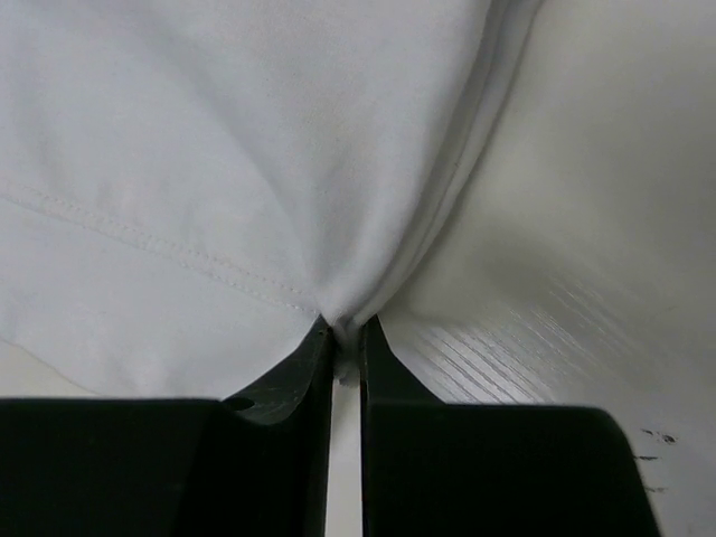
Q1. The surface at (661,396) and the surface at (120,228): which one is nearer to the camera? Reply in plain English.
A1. The nearer one is the surface at (661,396).

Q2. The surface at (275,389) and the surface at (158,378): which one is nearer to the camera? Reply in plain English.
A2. The nearer one is the surface at (275,389).

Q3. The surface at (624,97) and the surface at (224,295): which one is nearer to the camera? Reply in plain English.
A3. The nearer one is the surface at (624,97).

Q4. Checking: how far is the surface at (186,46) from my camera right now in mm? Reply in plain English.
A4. About 127 millimetres from the camera.

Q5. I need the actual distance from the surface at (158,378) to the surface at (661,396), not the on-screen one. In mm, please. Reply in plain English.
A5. Looks like 183 millimetres.

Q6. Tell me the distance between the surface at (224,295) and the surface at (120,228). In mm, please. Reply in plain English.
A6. They're about 46 millimetres apart.

